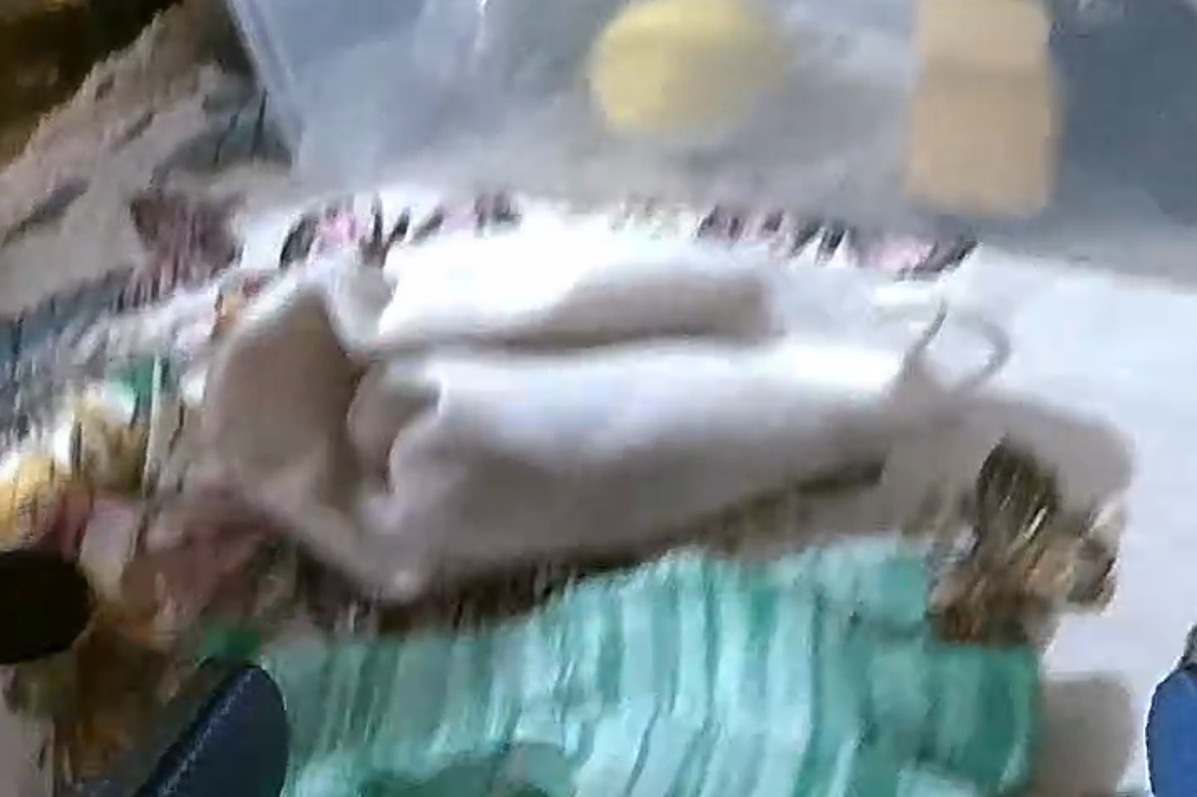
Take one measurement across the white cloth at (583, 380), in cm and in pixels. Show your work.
Actual span: about 5.0 cm
Endpoints: (549, 224), (620, 550)
Span in pixels = sqrt((620 - 549)^2 + (550 - 224)^2) = 334 px
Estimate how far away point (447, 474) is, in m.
0.147
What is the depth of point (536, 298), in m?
0.142
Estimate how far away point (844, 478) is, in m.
0.178
